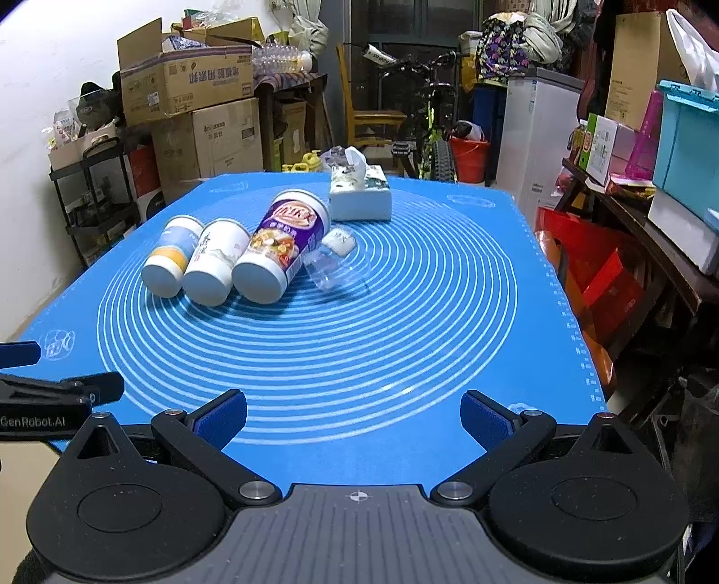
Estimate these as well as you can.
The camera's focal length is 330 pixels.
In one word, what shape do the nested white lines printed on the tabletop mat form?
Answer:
Ovals
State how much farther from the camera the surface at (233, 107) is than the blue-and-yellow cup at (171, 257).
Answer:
About 672 mm.
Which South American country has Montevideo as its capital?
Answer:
Uruguay
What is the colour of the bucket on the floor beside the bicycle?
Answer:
The bucket is red.
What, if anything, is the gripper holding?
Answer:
Nothing; it is empty
